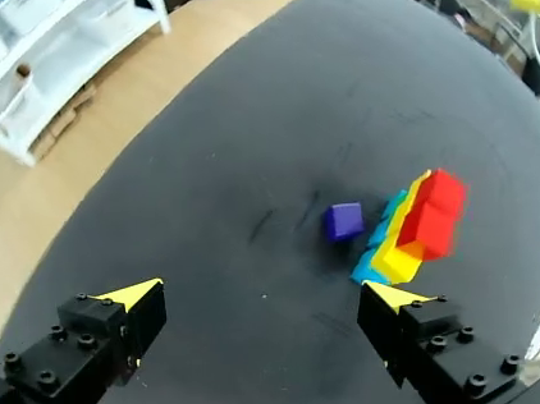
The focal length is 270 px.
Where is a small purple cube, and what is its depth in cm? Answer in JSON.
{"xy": [343, 217], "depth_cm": 24.6}
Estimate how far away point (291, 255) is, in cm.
26.3
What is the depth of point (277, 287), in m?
0.252
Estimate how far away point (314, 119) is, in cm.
31.7
